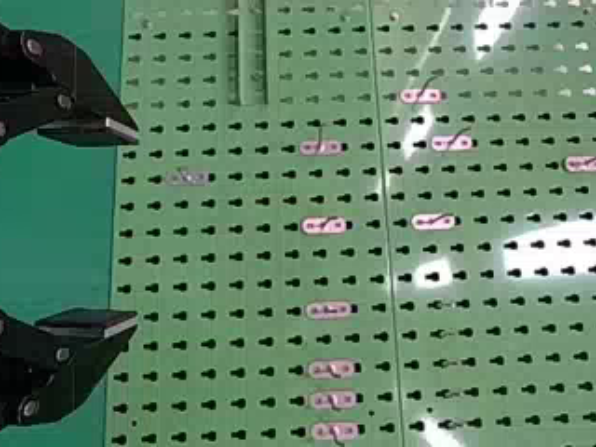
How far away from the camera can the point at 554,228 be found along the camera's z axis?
69.0 centimetres

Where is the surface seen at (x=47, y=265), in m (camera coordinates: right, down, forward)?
(-0.450, 0.075, 0.726)

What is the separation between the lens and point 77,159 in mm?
766

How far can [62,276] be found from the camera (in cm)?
72.3

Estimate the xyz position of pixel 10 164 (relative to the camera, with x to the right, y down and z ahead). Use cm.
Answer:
(-53.9, -11.0, 75.8)

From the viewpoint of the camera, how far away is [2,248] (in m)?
0.73

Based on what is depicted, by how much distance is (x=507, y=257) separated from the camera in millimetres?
679

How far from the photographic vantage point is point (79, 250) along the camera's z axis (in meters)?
0.74

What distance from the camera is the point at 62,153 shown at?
30.23 inches

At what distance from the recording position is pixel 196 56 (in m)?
0.77

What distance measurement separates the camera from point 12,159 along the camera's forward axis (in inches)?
29.93
